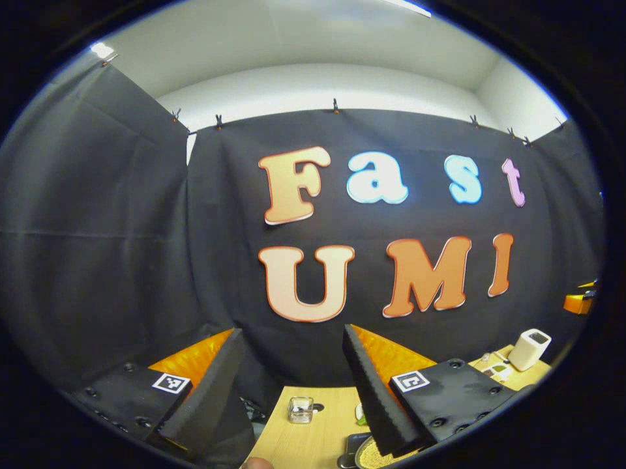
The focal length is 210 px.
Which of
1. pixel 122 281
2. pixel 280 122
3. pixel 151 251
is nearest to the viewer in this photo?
pixel 122 281

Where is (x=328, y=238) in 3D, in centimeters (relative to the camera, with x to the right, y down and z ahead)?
(4.9, 1.5, 63.4)

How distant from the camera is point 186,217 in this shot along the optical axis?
74.9 centimetres

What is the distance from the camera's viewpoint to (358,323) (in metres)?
0.602

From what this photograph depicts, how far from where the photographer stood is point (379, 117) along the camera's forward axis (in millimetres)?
726

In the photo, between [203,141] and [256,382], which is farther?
[203,141]

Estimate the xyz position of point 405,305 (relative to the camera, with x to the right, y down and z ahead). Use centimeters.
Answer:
(31.3, 26.2, 60.5)

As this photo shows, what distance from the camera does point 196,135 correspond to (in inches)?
32.97

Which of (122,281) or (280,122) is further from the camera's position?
(280,122)

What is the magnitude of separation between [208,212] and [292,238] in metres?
0.375

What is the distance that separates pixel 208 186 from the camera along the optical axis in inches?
30.17

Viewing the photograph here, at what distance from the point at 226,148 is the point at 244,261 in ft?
1.807

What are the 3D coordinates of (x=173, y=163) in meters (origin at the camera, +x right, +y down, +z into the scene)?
(-0.607, -0.366, 0.727)

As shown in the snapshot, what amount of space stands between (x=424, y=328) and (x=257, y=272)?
66.7 cm

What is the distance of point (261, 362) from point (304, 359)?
0.150 m

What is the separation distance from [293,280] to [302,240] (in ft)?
0.465

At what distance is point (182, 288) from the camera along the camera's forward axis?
0.675 meters

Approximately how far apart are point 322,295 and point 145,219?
2.168 ft

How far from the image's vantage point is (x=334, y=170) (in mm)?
680

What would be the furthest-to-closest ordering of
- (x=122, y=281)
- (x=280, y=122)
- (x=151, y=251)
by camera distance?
(x=280, y=122) → (x=151, y=251) → (x=122, y=281)

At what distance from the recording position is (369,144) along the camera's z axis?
69.7cm

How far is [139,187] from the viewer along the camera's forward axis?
52.1 cm

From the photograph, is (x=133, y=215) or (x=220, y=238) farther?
(x=220, y=238)
